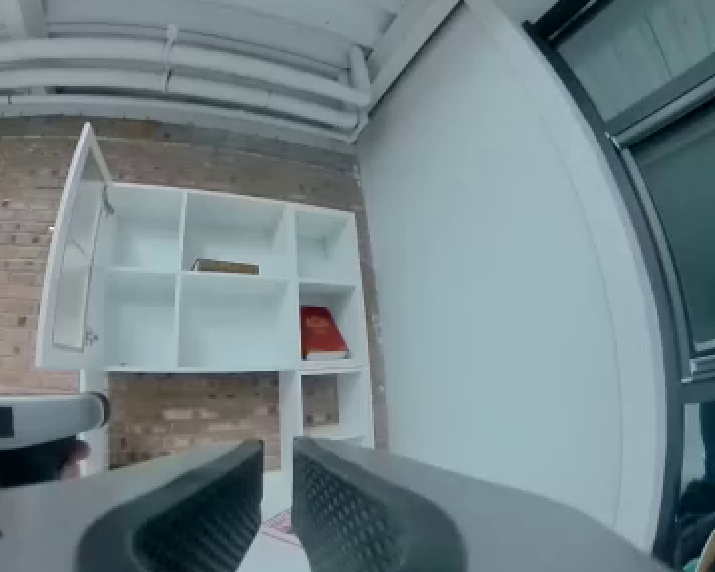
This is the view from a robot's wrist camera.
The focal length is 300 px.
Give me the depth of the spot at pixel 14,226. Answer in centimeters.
75.6
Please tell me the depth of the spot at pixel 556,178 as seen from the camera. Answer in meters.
0.908
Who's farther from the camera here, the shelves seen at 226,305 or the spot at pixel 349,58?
spot at pixel 349,58
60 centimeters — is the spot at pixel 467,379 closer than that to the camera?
No.
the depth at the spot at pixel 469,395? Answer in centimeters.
111.4
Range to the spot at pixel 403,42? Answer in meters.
1.276
